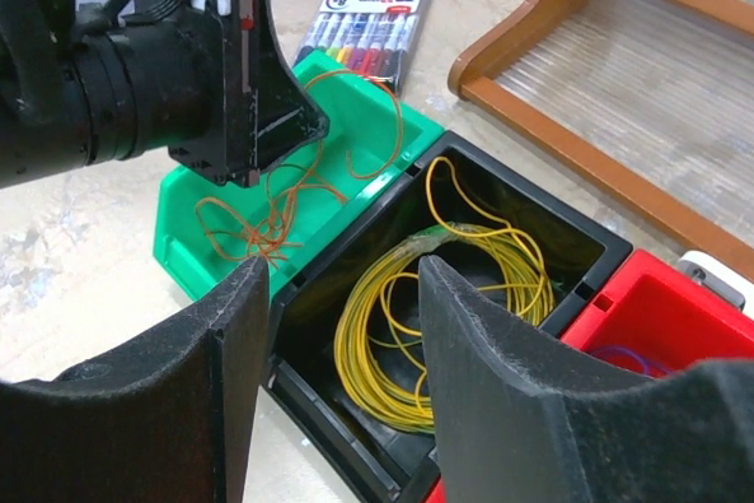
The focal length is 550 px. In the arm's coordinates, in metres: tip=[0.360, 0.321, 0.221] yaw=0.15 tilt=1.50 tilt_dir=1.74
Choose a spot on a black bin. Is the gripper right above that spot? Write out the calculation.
Black bin: at (380, 456)
Going straight down, the gripper lands at: (431, 435)
Gap right in the image ~ -0.025 m
Gap up in the image ~ -0.014 m
Image right, in the arm's axes = (cos(yaw), sin(yaw)) = (cos(0.15), sin(0.15)) = (0.989, 0.149)
Image up, in the arm's axes = (-sin(yaw), cos(yaw)) = (-0.149, 0.989)
Move = gap right * image right + gap up * image up = -0.025 * (0.989, 0.149) + (-0.014) * (-0.149, 0.989) = (-0.023, -0.018) m
New position = tip + move = (0.360, 0.321) + (-0.023, -0.018) = (0.337, 0.303) m
Length of the move = sqrt((-0.023)**2 + (-0.018)**2) = 0.029 m
Lined up (within 0.02 m)? 0.029 >= 0.02, so no
